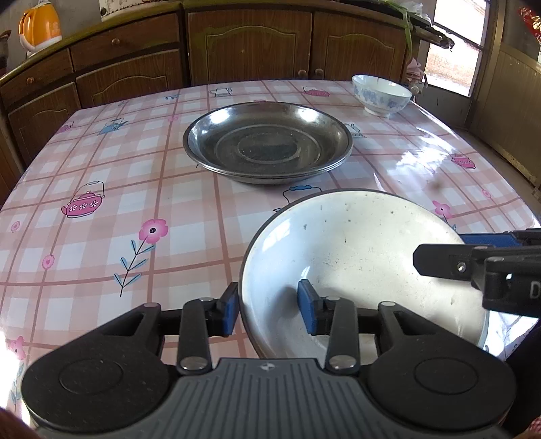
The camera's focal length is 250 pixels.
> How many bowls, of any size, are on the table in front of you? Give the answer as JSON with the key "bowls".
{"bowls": 3}
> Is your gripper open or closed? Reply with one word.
Open
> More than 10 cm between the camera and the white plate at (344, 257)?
yep
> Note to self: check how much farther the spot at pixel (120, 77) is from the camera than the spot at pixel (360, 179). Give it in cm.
about 29.0 cm
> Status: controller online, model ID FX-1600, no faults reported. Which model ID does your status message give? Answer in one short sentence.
The model ID is FX-1600.
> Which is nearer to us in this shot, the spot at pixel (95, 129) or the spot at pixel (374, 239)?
the spot at pixel (374, 239)
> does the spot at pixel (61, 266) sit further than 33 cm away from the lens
nope
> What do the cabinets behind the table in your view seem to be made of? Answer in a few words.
Brown wood
